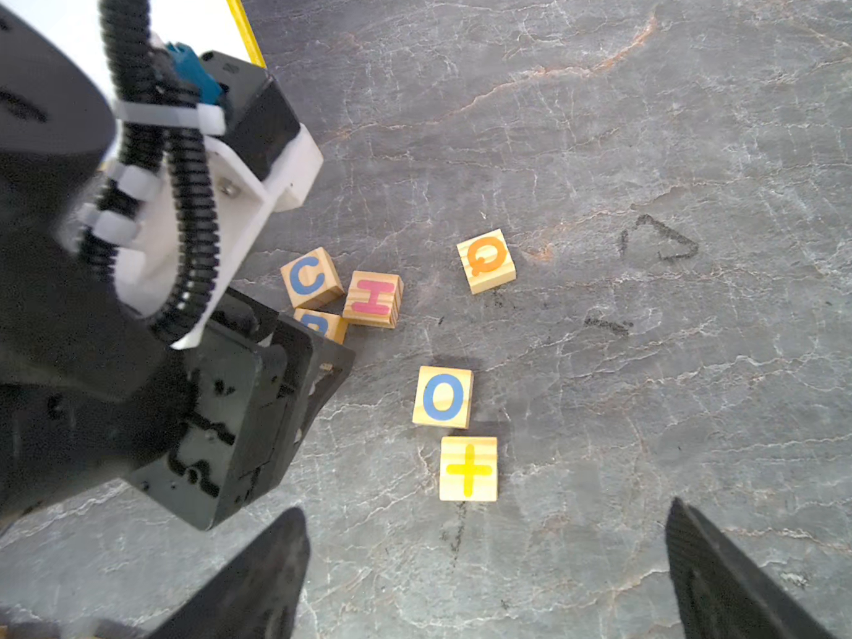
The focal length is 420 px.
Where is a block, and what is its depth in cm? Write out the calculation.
Location: (467, 452)
Endpoints: (440, 468), (496, 469)
Size in the image = sqrt((496 - 440)^2 + (469 - 468)^2) = 56 px
Actual size: about 3.0 cm
Distance from the camera = focal length * actual size / size in the image = 420 * 3.0 / 56 = 22.5 cm
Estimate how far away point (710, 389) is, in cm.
23.6
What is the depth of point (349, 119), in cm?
32.8
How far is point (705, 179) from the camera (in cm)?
28.4
